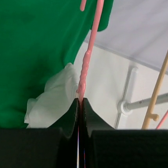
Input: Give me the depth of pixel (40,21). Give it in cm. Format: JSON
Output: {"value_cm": 28.6}
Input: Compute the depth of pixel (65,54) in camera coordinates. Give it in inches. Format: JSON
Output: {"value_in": 19.0}
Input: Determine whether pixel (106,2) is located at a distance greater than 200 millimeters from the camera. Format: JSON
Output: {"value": true}
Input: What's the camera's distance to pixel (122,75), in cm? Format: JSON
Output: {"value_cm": 65.9}
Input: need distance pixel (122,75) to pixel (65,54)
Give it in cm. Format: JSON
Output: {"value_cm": 28.9}
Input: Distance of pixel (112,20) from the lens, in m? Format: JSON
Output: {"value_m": 0.518}
